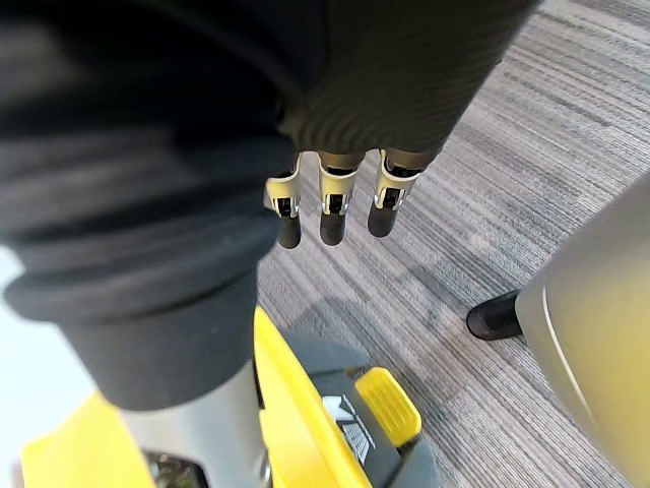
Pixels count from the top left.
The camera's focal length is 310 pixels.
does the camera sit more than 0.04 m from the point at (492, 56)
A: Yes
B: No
A: Yes
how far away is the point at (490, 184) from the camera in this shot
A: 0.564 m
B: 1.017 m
A: 0.564 m
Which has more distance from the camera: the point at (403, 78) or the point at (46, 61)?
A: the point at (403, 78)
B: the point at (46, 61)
A: the point at (403, 78)
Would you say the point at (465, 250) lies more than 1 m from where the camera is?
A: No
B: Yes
A: No
